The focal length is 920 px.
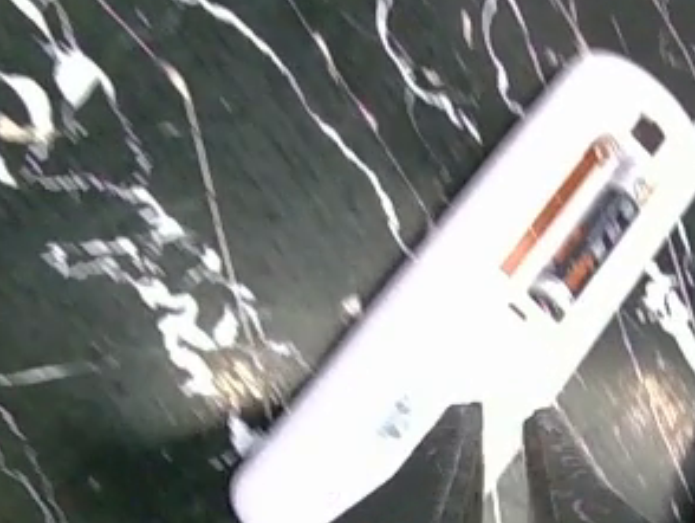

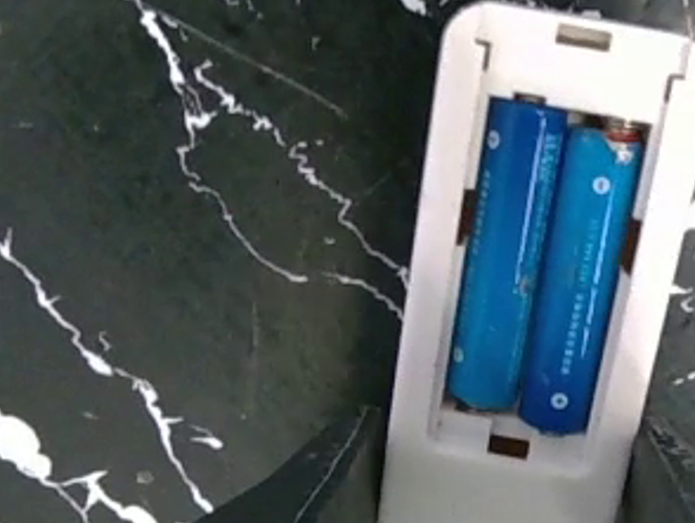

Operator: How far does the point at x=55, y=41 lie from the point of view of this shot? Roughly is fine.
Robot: 152mm
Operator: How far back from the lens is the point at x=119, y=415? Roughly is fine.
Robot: 166mm
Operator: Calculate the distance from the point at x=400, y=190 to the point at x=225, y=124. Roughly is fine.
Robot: 29mm
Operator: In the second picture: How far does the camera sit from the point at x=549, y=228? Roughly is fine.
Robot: 121mm
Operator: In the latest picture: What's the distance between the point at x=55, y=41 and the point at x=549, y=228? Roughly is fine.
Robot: 82mm
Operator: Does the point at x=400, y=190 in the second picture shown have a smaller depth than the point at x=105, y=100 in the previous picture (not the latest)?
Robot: yes
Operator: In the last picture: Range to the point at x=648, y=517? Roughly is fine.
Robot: 101mm
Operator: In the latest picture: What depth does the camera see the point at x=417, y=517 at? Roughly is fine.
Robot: 132mm
